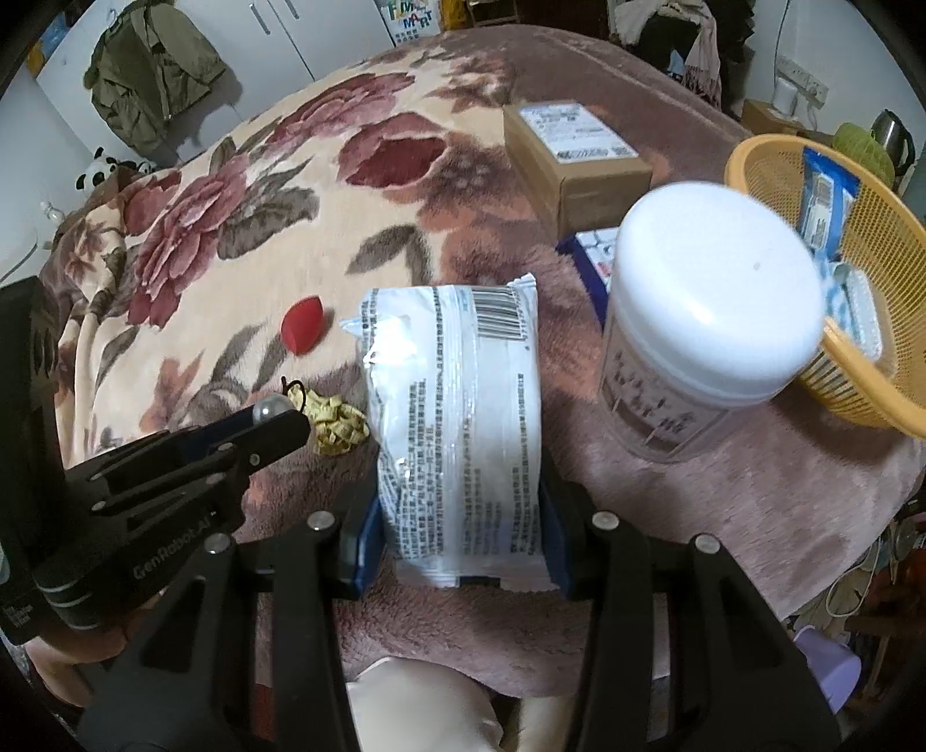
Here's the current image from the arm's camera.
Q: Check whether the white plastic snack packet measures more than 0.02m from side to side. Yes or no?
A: Yes.
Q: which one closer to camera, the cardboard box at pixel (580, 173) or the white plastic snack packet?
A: The white plastic snack packet.
